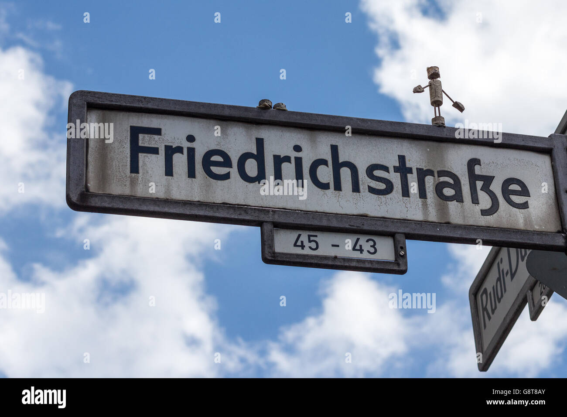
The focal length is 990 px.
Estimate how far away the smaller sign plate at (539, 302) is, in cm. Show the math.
Opposite edges: (550, 288), (530, 319)
Actual span ≈ 20.7 cm
Span in pixels = sqrt((550 - 530)^2 + (319 - 288)^2) = 37 px
Distance from the camera = focal length * actual span / span in pixels = 990 * 20.7 / 37 = 553.9 cm
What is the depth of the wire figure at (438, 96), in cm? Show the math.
Opposite edges: (430, 66), (461, 112)
Actual span ≈ 27.0 cm
Span in pixels = sqrt((461 - 430)^2 + (112 - 66)^2) = 55 px
Distance from the camera = focal length * actual span / span in pixels = 990 * 27.0 / 55 = 486.0 cm
